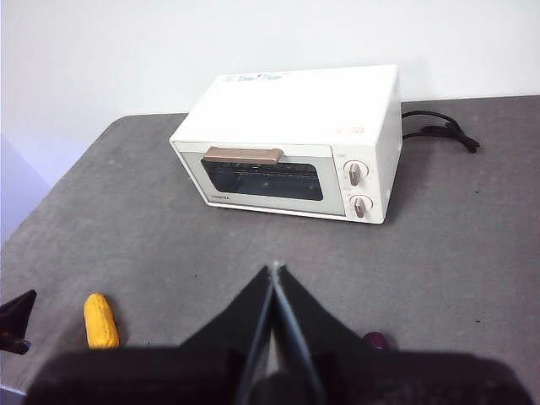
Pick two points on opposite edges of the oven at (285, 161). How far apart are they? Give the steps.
True span: about 26.8 cm
Opposite edges: (280, 213), (296, 71)
Span in the image = sqrt((296 - 280)^2 + (213 - 71)^2) = 143 px
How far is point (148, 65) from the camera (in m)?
1.030
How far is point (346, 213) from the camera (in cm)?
65.2
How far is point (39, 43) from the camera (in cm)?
107.9
